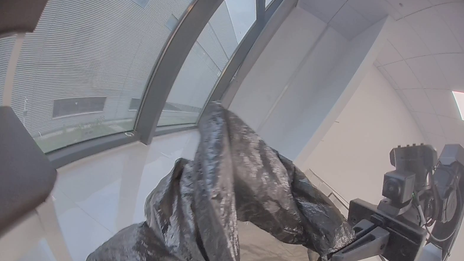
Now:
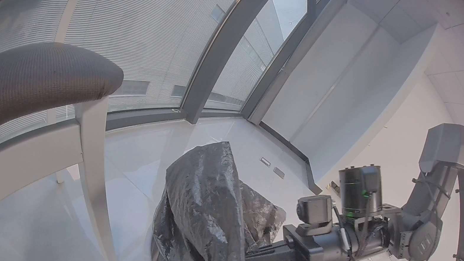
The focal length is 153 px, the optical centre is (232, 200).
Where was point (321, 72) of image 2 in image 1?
[272, 76]
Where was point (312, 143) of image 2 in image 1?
[269, 145]
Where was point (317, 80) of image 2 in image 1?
[268, 84]
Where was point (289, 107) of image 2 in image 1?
[244, 113]
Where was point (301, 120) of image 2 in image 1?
[257, 124]
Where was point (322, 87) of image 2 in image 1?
[274, 90]
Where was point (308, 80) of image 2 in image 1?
[260, 85]
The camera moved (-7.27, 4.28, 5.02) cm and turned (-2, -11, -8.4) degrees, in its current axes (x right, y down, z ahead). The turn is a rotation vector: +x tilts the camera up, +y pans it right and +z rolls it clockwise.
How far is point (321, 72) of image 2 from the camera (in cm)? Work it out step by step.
Same point in image 1: (272, 76)
Lens distortion: too large to triangulate
Estimated depth ≈ 169.0 cm
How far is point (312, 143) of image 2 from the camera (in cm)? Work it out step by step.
Same point in image 1: (269, 145)
Lens distortion: too large to triangulate
Estimated depth ≈ 227.7 cm
